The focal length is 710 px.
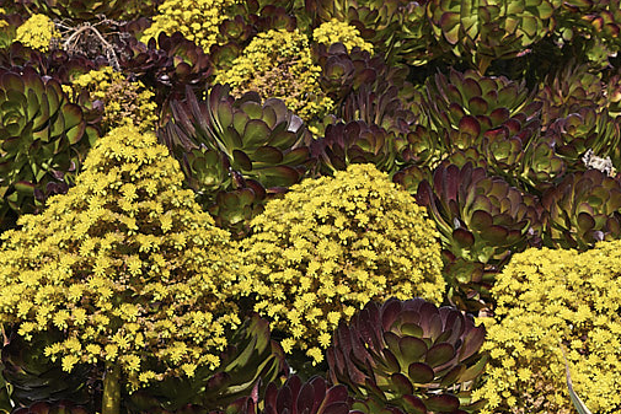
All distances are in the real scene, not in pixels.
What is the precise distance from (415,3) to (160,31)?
1.25 meters

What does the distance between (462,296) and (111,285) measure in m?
1.20

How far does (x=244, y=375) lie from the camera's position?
190 centimetres

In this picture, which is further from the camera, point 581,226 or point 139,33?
point 139,33

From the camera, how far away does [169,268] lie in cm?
172

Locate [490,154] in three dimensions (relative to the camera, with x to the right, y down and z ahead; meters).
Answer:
(0.70, -0.21, 2.75)

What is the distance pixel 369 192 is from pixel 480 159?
3.01ft

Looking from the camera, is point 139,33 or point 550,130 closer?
point 550,130

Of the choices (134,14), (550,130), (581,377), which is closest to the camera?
(581,377)

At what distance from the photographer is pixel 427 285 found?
2.01 m

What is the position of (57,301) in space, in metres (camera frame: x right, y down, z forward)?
(-0.58, 0.22, 1.65)

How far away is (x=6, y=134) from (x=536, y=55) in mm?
2610

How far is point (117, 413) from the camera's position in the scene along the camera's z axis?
6.12 ft

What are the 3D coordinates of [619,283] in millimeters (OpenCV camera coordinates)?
(790, 195, 1764)

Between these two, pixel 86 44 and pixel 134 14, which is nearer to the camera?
pixel 86 44

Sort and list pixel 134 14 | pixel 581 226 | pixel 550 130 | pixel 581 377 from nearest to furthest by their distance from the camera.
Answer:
pixel 581 377
pixel 581 226
pixel 550 130
pixel 134 14

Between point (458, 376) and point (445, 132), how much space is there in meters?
1.35

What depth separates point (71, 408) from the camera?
1.83m

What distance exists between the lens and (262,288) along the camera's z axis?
1.92 metres

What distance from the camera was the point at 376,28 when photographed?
3517mm

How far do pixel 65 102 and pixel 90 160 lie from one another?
0.92 meters

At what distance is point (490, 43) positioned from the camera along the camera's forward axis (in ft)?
10.5

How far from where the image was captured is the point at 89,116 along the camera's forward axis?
2.64 meters
